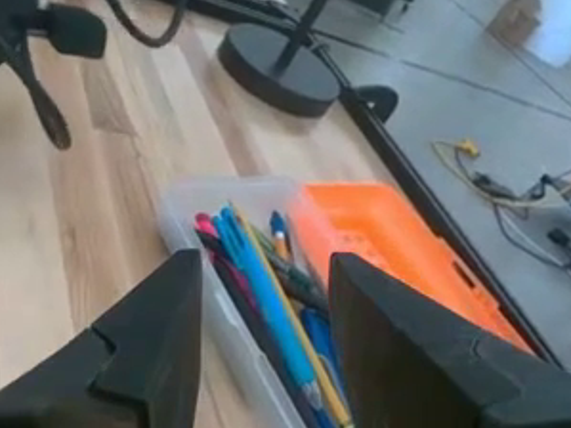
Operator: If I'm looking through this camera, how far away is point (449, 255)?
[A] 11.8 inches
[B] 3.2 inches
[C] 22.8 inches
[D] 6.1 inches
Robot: [C] 22.8 inches
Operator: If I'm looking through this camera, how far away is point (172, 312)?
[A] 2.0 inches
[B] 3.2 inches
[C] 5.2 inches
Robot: [B] 3.2 inches
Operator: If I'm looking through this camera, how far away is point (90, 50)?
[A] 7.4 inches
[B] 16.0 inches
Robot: [B] 16.0 inches
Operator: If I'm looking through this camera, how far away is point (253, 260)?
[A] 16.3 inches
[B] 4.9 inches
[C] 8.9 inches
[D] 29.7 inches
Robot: [A] 16.3 inches
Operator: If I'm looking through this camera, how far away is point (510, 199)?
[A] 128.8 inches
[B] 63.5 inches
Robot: [A] 128.8 inches
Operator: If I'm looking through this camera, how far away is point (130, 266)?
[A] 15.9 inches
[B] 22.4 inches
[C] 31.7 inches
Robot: [A] 15.9 inches
